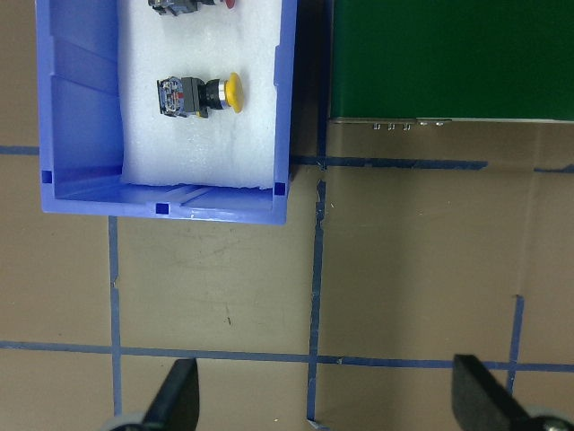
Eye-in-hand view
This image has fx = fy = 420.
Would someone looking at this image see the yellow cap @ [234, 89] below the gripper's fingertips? no
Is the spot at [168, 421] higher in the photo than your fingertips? no
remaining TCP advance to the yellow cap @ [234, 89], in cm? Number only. 26.1
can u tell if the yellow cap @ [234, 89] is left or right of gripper left
